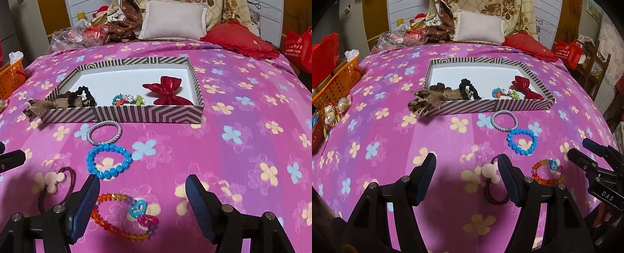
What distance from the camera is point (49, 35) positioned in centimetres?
109.9

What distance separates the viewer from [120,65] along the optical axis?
1.388ft

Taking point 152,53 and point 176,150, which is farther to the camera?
point 152,53

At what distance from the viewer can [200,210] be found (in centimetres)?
8.4

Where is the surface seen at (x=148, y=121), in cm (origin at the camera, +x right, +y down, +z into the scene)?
(-1.2, -0.9, 26.4)

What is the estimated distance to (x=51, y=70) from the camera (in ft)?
1.82

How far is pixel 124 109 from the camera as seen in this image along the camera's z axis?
24.7cm

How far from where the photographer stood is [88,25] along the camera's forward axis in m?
0.89

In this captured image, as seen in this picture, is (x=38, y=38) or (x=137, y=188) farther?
(x=38, y=38)

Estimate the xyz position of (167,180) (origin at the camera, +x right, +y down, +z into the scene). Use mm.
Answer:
(15, 68, 190)

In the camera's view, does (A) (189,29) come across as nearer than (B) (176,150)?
No

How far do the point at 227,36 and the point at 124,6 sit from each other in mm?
672

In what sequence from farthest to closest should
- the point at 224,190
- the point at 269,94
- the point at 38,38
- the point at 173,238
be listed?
the point at 38,38, the point at 269,94, the point at 224,190, the point at 173,238

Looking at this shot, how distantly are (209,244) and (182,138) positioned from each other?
156mm

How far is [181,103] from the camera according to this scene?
0.28 meters

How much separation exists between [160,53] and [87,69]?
0.27 meters

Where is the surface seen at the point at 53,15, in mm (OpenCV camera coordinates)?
(-904, -1072, 953)

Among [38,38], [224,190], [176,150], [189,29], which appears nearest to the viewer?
[224,190]

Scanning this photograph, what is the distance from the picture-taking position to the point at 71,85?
391mm

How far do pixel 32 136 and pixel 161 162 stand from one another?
0.28m

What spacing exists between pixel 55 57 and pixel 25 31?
1.12 m

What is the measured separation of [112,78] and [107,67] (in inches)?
2.12

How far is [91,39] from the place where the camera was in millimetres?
836
